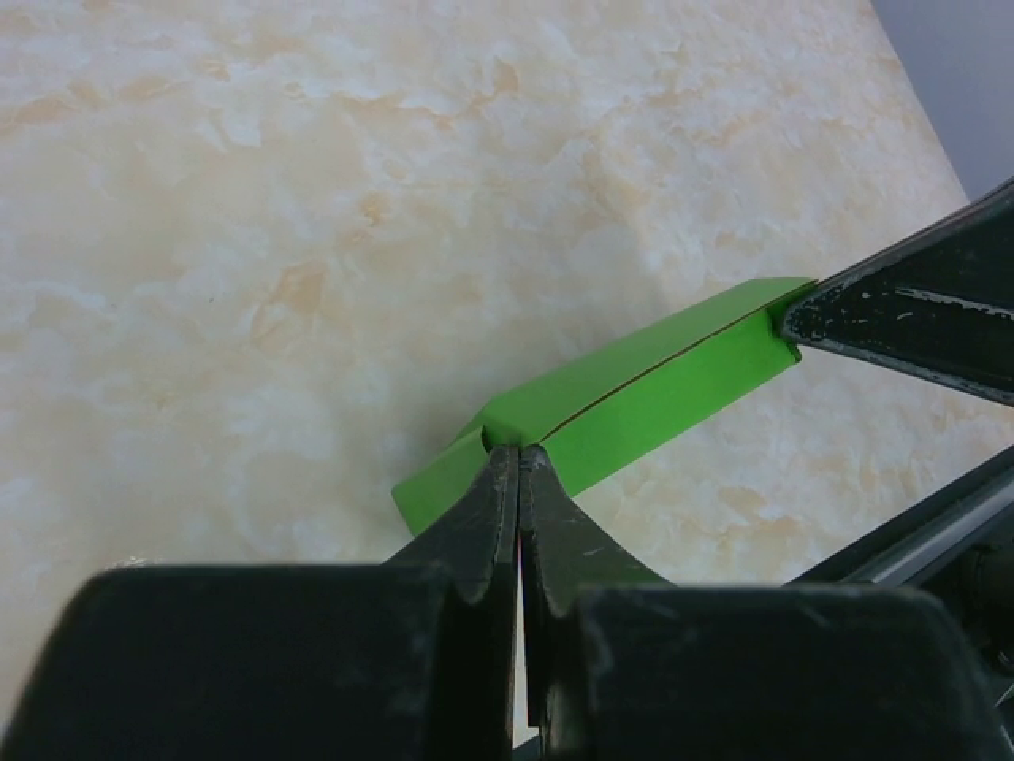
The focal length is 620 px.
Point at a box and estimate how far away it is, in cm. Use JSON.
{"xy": [634, 397], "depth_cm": 17.2}
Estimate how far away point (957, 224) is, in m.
0.17
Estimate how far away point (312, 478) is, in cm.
20.8
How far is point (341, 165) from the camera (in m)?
0.25
